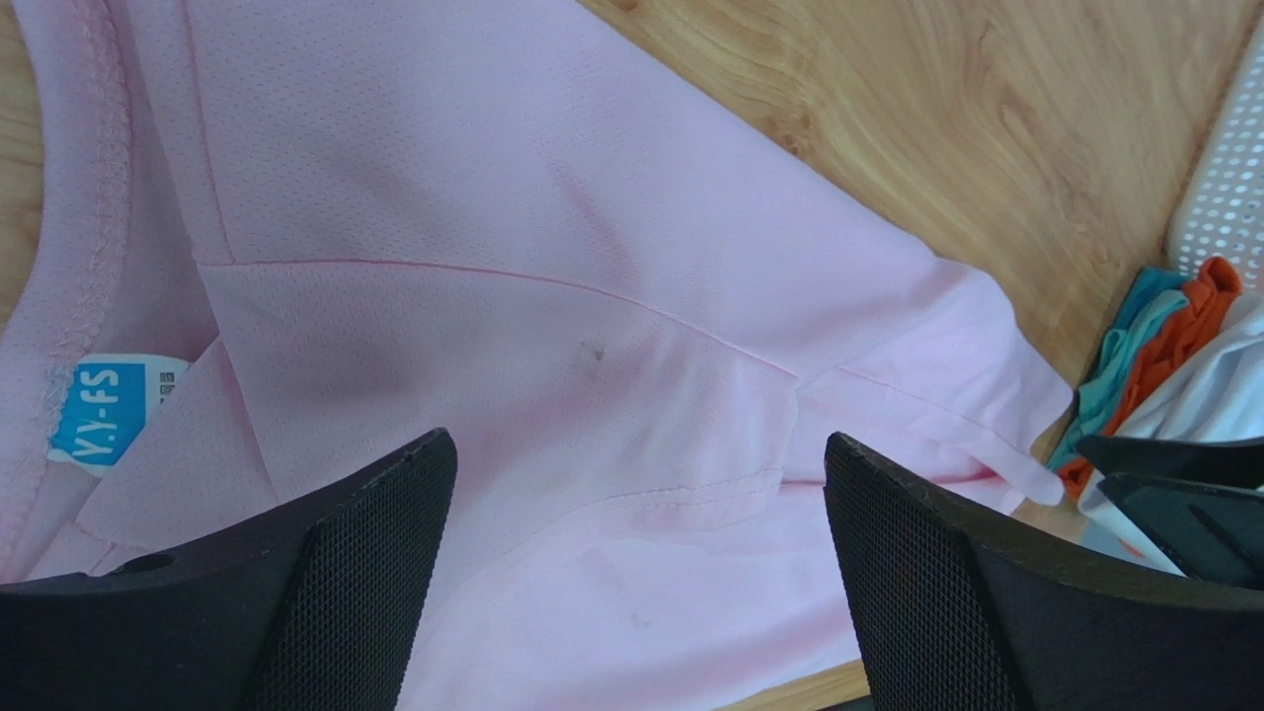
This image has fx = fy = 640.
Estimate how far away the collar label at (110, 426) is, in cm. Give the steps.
Real size ≈ 2.7 cm
Edges: (94, 475), (136, 355)
Apparent size = √((136 - 94)² + (475 - 355)²) = 127 px
Depth = focal length · real size / apparent size = 640 · 2.7 / 127 = 13.6 cm
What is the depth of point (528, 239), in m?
0.177
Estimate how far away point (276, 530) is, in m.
0.087
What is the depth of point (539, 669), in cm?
23.4
